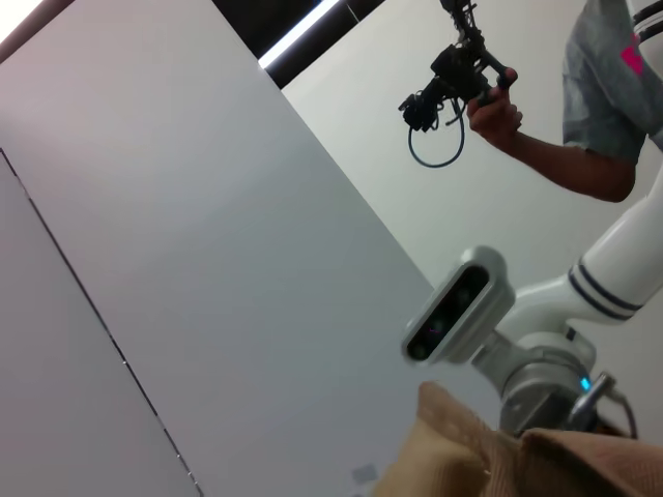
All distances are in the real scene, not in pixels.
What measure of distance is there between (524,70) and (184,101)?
5.316 feet

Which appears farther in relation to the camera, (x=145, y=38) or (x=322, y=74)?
(x=322, y=74)

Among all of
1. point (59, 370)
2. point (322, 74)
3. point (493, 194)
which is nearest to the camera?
point (59, 370)

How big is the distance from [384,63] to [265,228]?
1.839m

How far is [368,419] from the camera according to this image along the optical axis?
0.803 meters

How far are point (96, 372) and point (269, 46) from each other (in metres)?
3.107

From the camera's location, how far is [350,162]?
2471 millimetres

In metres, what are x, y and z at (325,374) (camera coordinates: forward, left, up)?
(0.824, -0.002, -0.161)

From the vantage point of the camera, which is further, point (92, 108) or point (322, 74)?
point (322, 74)

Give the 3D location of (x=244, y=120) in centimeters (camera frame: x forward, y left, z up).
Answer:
(91.0, 11.5, 18.9)

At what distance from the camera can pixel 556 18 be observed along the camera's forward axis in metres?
2.225

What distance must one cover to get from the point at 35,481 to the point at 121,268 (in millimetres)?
348

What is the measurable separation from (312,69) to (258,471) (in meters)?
2.190

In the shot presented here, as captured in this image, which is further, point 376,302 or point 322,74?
point 322,74

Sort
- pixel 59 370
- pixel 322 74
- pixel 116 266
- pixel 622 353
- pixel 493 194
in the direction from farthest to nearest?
pixel 322 74
pixel 493 194
pixel 622 353
pixel 116 266
pixel 59 370

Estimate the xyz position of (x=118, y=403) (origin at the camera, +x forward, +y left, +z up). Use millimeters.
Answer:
(814, 264, -195)

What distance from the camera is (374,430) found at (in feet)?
2.625

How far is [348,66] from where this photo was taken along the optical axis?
2.636 metres

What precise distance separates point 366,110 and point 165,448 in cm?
191.3

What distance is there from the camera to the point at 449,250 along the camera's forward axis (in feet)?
7.306

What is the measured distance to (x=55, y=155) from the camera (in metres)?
0.953

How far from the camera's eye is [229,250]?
34.58 inches

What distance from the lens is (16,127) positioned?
972 mm
